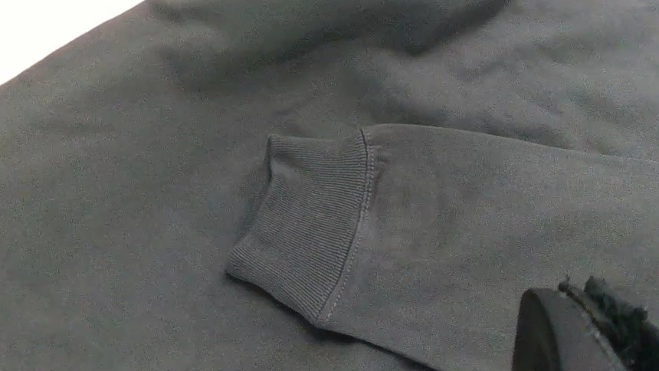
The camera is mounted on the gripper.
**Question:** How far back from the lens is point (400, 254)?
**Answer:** 33.9cm

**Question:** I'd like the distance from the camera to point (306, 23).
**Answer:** 40.4cm

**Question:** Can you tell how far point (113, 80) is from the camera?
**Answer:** 38.5cm

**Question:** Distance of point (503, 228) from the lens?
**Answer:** 34.6cm

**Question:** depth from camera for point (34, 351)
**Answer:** 31.8cm

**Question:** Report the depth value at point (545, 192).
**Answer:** 35.5cm

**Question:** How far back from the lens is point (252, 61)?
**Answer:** 39.2cm

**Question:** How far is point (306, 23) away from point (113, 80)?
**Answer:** 11.5cm

